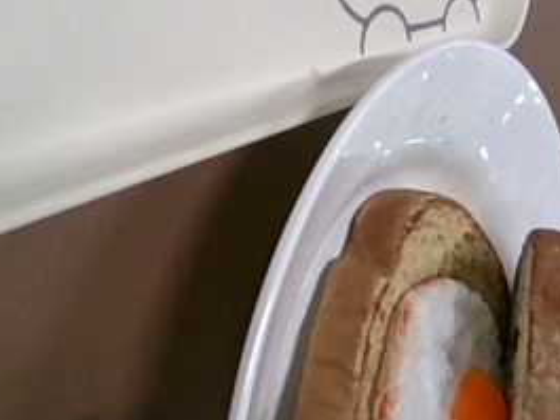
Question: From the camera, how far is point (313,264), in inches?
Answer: ~8.9 in

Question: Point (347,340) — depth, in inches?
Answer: ~8.4 in

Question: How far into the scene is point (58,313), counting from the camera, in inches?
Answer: ~6.5 in

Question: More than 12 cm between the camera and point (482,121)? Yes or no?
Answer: Yes

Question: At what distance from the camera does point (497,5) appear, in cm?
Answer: ~31.3 cm

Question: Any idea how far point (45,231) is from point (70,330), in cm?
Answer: ~2.1 cm

